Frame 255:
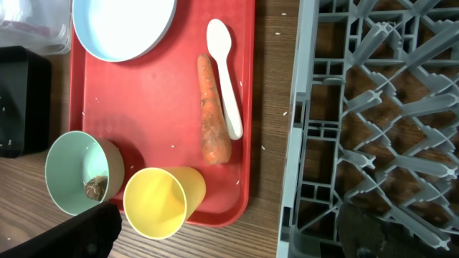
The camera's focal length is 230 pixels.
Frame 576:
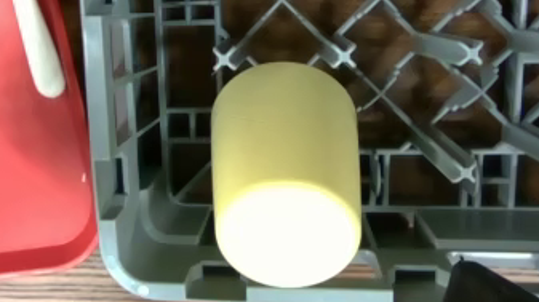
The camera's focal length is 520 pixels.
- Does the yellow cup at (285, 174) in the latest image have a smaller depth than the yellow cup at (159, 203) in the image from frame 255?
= Yes
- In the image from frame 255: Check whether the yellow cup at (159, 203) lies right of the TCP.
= No
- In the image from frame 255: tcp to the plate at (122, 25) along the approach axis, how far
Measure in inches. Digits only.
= 12.6
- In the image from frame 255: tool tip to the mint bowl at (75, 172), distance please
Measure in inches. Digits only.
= 14.5
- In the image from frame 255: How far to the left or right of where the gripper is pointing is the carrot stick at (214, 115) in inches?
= 0.7 left
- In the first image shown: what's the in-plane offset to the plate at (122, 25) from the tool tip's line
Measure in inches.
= 6.5 left, then 2.7 up
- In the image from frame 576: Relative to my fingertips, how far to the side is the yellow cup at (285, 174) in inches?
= 1.0 right
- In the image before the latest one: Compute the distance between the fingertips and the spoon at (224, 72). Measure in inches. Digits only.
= 9.1
